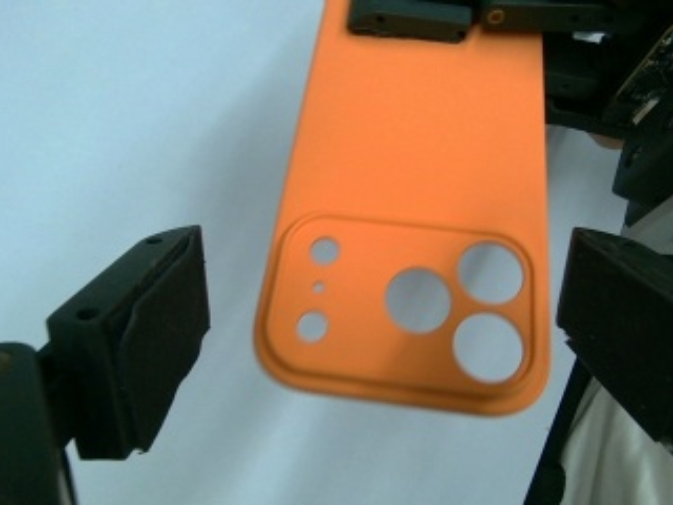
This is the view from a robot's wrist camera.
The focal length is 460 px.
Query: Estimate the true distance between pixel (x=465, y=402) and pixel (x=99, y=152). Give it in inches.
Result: around 8 inches
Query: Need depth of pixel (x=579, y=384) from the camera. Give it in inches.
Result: around 10 inches
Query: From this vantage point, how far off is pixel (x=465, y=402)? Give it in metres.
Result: around 0.11 metres
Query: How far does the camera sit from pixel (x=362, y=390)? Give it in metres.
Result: around 0.11 metres
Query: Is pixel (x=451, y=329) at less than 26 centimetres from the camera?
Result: yes
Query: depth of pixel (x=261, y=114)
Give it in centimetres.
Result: around 26 centimetres
